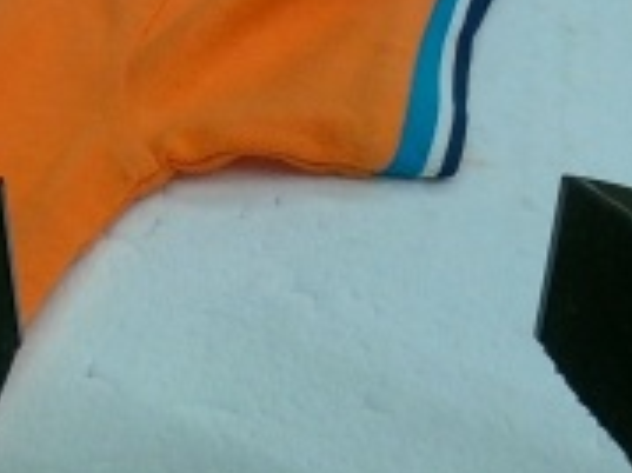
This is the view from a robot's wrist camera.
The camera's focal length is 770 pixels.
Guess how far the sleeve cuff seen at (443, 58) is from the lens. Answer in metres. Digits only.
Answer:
0.231
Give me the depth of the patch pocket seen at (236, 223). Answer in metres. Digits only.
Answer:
not in view
